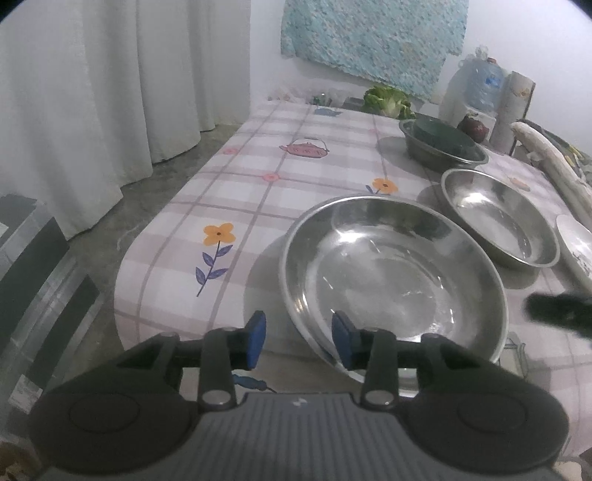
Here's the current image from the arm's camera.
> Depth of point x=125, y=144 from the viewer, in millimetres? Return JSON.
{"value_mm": 1019}
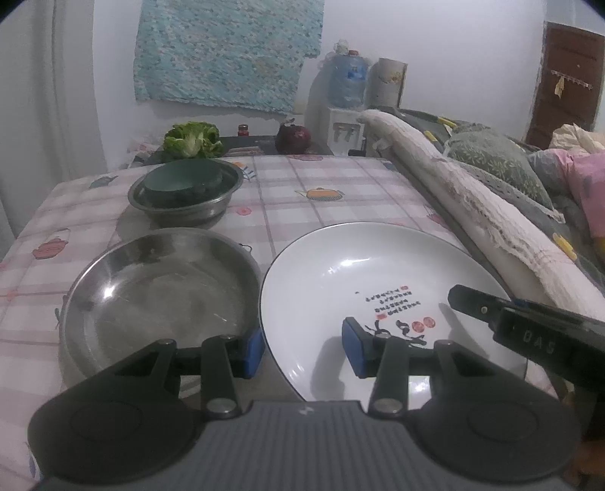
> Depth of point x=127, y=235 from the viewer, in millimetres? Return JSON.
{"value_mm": 327}
